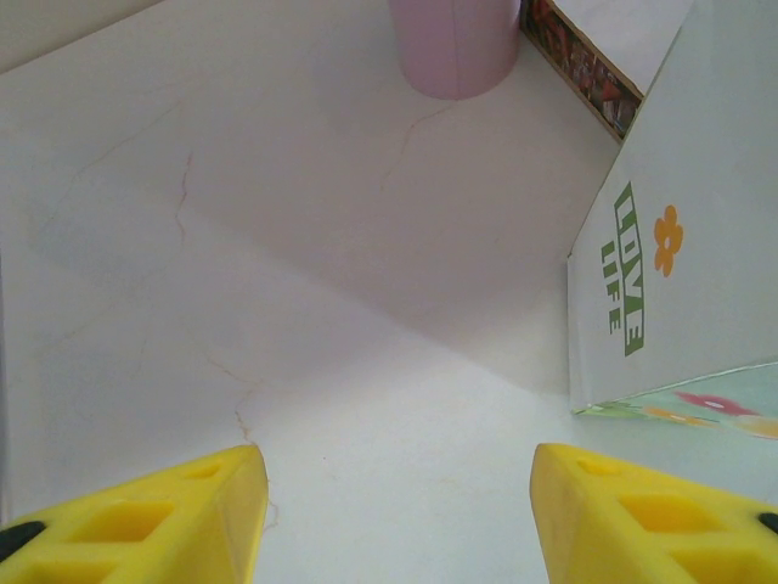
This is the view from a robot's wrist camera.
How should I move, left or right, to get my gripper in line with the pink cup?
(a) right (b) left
(a) right
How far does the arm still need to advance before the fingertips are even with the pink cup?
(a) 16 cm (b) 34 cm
(b) 34 cm
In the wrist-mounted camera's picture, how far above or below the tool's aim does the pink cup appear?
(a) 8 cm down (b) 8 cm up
(b) 8 cm up
